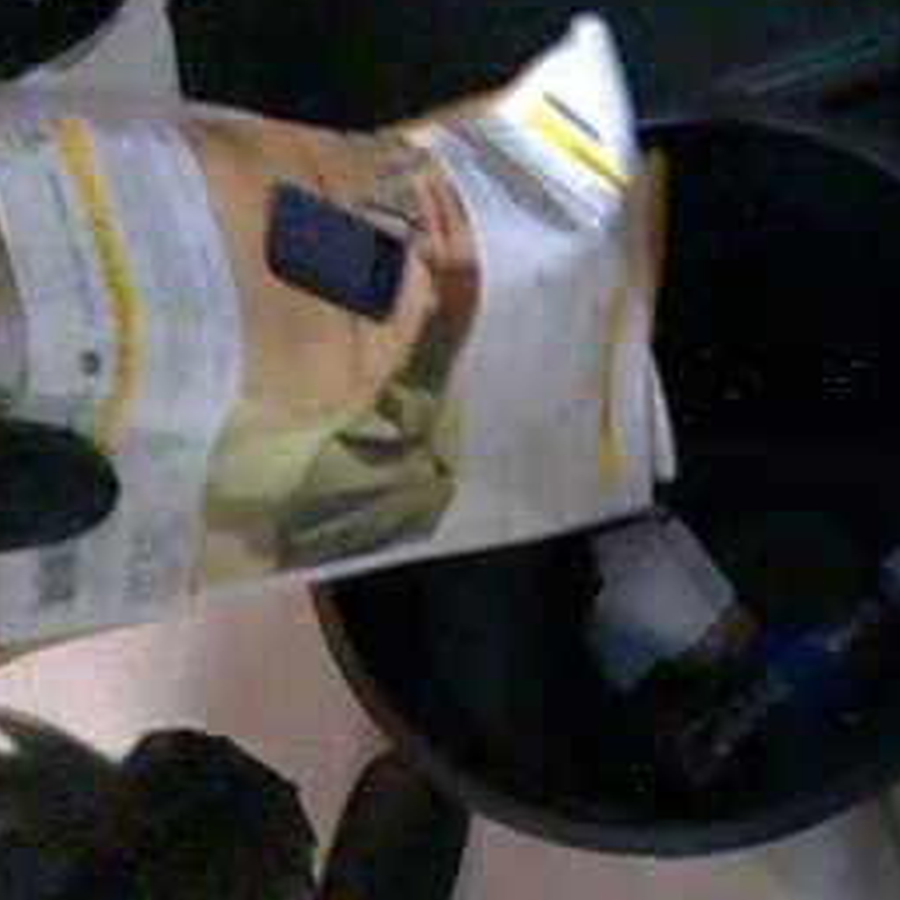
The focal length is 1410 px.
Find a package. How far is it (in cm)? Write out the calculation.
Position in the image: (341, 348)
Edges: (63, 92), (246, 580)
Span in the image = √((246 - 63)² + (580 - 92)²) = 521 px
Real span ≈ 9.1 cm
Distance = focal length × real span / span in the image = 1410 × 9.1 / 521 = 24.6 cm
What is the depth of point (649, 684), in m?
0.671
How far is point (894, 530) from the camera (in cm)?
65.2
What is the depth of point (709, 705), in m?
0.651
